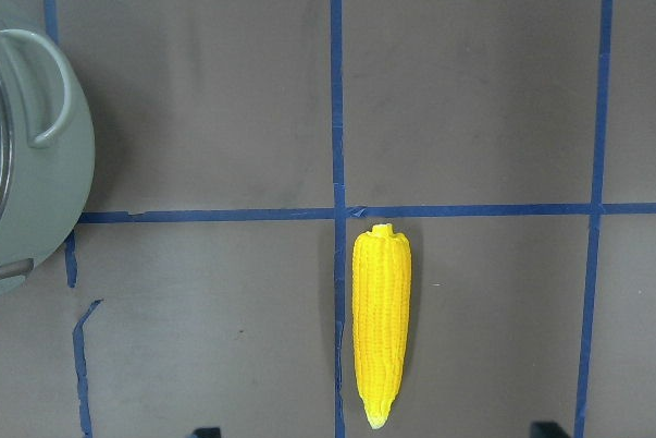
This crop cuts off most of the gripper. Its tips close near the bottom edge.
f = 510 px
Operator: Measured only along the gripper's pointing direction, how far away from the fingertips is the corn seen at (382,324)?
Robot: Roughly 27.2 cm ahead of the tips.
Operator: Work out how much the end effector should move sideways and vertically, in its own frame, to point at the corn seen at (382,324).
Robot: You'd move 2.6 cm right and 3.0 cm down.
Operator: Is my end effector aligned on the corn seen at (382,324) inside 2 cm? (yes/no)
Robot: no
